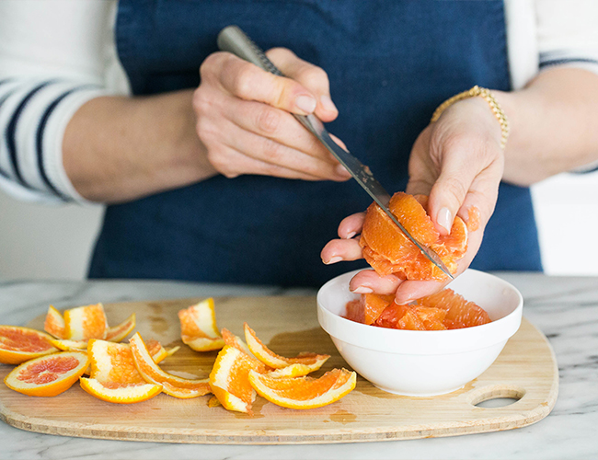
I want to know how far the gold bracelet at (488, 99) is from the camera. I need it in mm. A rough figure will do.
Answer:
Estimated at 681 mm.
I want to know how far the white ceramic bowl at (424, 347) is from the camera. I need it in mm. A rough figure will do.
Answer:
Estimated at 527 mm.
I want to know how far the spot at (405, 212) is from the camera. I need it in mm. A rough figure will do.
Answer:
Estimated at 568 mm.
I want to know how far the knife at (317, 129) is from the camera. I need it in mm. A rough figure will do.
Answer:
Estimated at 643 mm.
